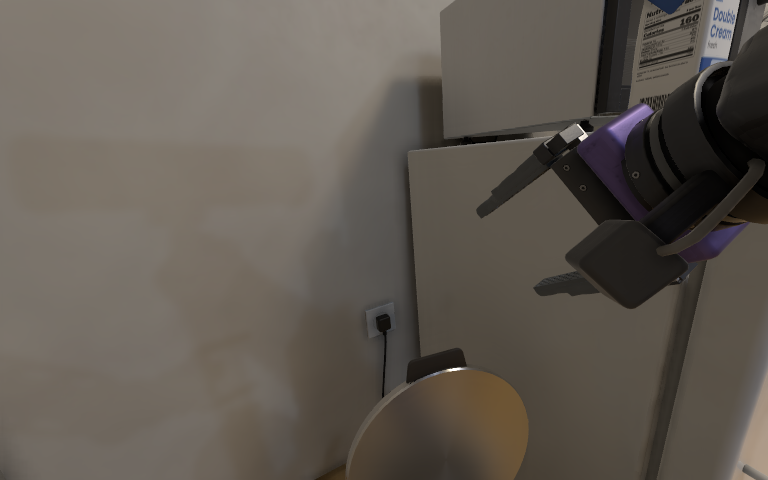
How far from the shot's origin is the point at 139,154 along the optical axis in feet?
1.65

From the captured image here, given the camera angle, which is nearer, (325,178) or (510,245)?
(510,245)

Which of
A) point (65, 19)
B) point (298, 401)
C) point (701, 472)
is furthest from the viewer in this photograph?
point (298, 401)

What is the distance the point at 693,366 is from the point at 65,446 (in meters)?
0.97

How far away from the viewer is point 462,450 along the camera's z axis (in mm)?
372

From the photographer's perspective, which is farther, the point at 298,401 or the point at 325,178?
the point at 298,401

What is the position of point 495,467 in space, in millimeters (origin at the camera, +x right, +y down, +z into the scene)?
(149, 305, 393)

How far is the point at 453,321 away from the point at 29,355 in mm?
777

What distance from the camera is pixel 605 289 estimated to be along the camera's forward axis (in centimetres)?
10.5

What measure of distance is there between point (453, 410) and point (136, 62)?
706 millimetres

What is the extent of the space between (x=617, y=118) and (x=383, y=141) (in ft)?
1.90

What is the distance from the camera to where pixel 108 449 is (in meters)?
0.58

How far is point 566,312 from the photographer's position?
408 millimetres

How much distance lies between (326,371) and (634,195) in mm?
763

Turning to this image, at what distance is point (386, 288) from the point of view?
78.4 centimetres

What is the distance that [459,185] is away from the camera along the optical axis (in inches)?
21.85

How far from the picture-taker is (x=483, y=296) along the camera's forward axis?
557 mm

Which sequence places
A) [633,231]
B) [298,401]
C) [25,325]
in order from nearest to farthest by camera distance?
[633,231] → [25,325] → [298,401]

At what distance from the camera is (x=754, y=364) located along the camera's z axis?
25.8 cm

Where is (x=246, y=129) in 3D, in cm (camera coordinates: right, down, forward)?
(-26.5, -21.3, 56.5)

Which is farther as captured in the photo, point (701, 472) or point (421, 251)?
point (421, 251)

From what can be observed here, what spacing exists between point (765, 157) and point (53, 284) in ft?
2.60

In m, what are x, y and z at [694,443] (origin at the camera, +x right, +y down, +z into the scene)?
(0.325, 0.213, 0.307)
